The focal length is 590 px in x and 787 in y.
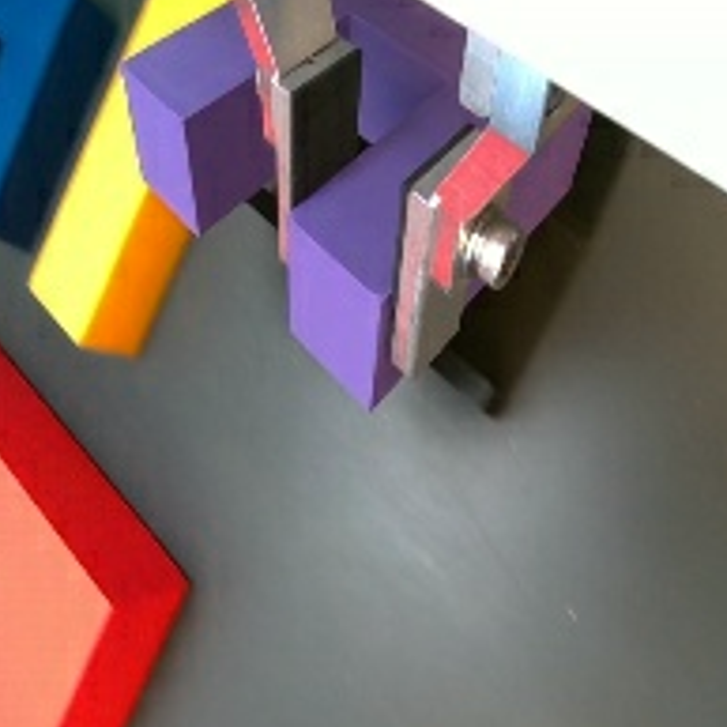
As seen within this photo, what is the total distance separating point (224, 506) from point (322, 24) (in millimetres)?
167

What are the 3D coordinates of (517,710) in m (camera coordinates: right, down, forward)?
(0.056, 0.095, 0.214)

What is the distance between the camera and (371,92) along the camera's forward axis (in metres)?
0.21

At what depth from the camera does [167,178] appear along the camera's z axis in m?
0.19

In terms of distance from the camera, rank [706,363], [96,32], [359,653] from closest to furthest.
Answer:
[706,363], [359,653], [96,32]

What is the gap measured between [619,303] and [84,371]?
0.798 ft

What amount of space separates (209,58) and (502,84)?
0.11 meters

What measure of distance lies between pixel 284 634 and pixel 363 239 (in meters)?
0.15

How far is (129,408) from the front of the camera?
27.8 cm

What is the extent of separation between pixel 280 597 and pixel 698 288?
0.18 m

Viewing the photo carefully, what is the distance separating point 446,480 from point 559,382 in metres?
0.05

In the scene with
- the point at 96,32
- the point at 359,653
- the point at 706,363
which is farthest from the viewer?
the point at 96,32

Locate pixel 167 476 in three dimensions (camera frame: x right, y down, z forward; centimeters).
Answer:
(-9.1, 4.0, 26.8)

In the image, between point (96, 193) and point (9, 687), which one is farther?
point (96, 193)

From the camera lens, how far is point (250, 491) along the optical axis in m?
0.26

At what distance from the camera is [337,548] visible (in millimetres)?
240

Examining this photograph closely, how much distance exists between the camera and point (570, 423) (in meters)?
0.22

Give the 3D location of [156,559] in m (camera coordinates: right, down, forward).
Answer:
(-0.091, 0.065, 0.251)

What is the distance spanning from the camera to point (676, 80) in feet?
0.22

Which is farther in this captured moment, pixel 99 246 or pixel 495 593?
pixel 99 246

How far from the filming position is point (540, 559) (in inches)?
8.52

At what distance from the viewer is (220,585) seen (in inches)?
10.03
